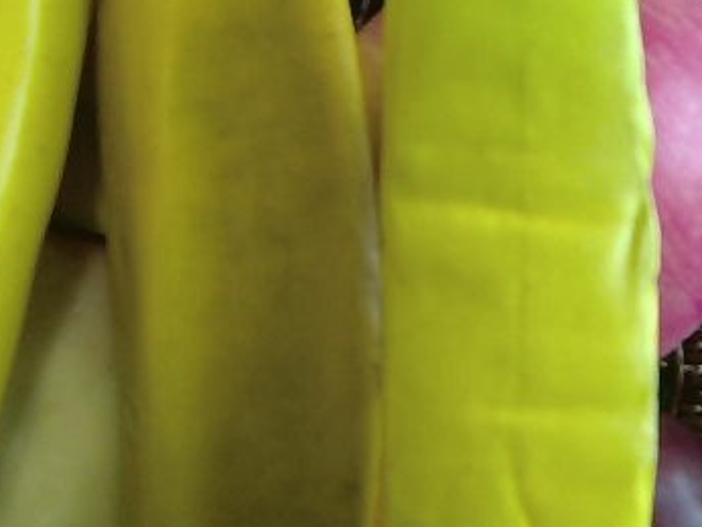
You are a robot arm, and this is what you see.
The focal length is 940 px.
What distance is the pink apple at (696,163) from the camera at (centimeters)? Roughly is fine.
14 cm
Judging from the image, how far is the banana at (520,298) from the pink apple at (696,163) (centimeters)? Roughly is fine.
6 cm
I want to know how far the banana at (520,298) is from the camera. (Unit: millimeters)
98 mm
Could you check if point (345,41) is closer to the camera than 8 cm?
nope
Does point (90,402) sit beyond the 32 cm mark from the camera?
nope
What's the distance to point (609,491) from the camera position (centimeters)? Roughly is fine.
10 cm
